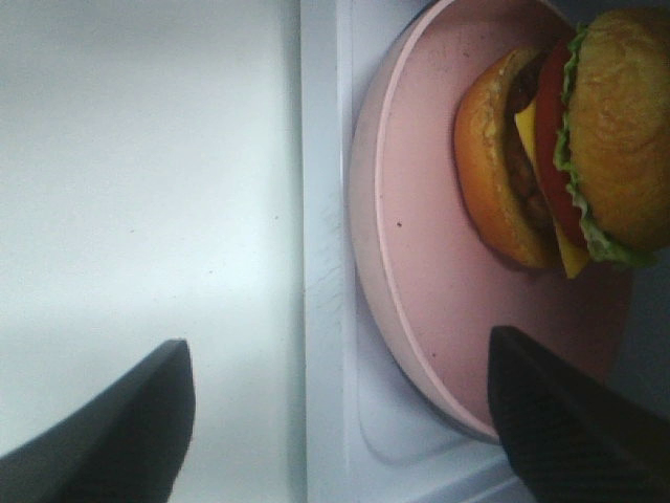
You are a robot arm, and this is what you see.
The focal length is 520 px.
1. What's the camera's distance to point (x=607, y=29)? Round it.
0.21 m
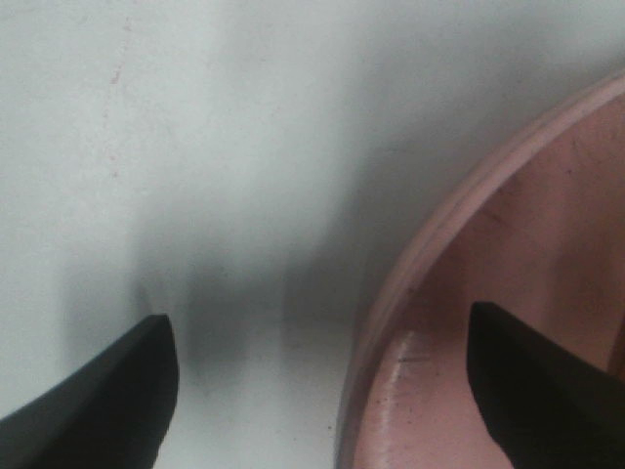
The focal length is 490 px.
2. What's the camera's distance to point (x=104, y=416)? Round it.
0.09 m
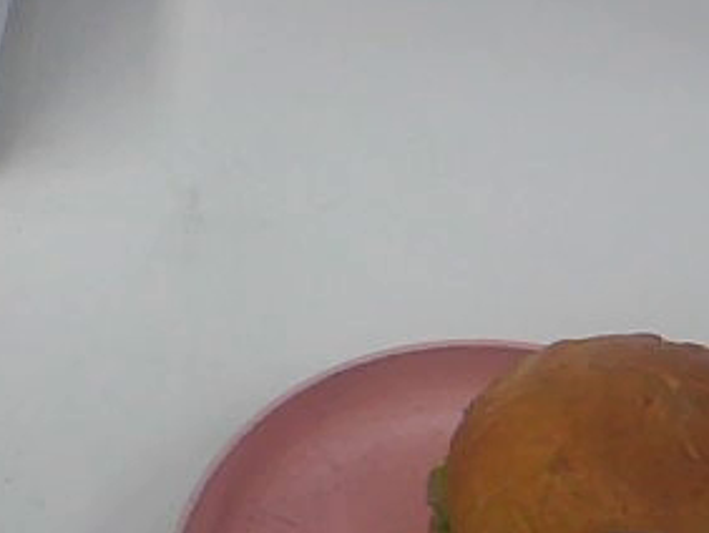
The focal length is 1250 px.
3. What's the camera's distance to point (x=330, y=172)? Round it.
0.50 m
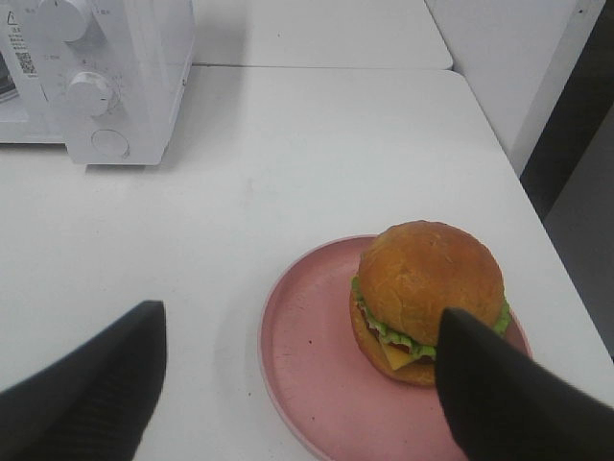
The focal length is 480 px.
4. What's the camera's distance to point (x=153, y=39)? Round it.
0.47 m
